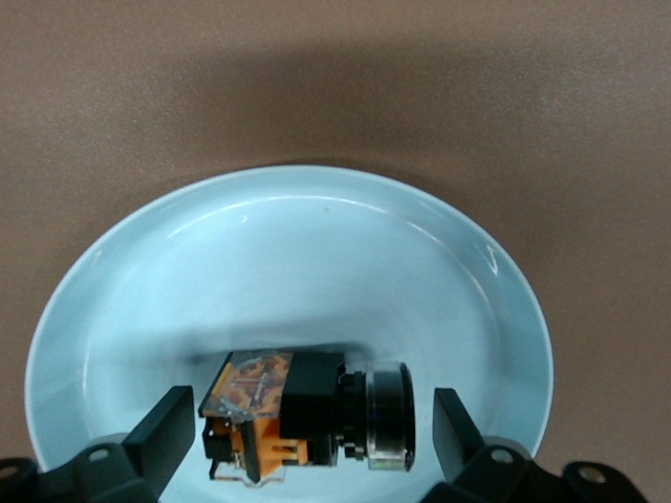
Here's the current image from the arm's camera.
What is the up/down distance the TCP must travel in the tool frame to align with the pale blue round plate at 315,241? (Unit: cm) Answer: 6.9 cm up.
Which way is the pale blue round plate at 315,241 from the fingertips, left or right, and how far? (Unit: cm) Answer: 0.2 cm to the right.
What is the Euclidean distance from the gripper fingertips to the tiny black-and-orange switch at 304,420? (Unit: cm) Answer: 4.1 cm.
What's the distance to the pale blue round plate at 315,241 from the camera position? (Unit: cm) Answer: 13.8 cm.
